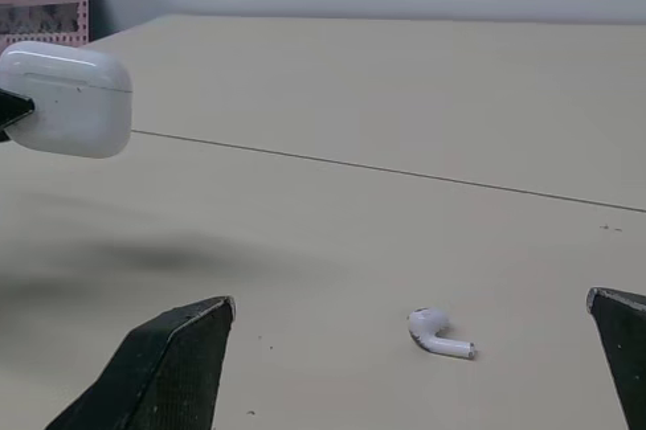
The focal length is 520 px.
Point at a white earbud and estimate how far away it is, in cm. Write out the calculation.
Location: (428, 322)
Opposite edges: (414, 312), (459, 357)
Apparent span = √((459 - 414)² + (357 - 312)²) = 64 px
True span ≈ 2.6 cm
Distance = focal length · true span / apparent span = 520 · 2.6 / 64 = 21.1 cm
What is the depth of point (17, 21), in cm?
93.0
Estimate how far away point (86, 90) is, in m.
0.201
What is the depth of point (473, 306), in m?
0.227
